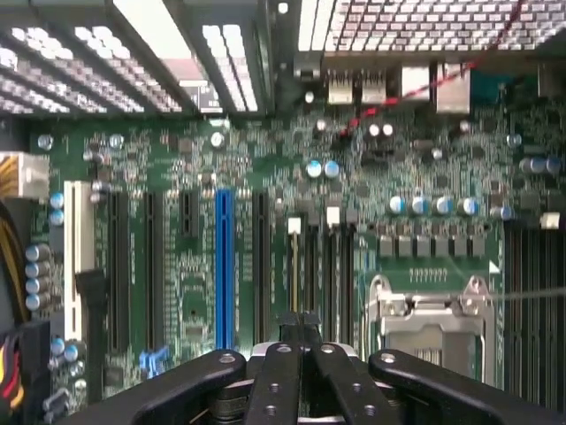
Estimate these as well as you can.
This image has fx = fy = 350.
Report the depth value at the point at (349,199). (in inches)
About 7.9 in
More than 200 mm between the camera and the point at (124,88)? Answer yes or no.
No
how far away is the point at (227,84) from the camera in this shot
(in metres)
About 0.152 m
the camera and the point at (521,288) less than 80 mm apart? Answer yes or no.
No
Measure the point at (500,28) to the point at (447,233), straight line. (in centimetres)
About 10.3 cm
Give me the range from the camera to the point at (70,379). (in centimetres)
About 20.2 cm
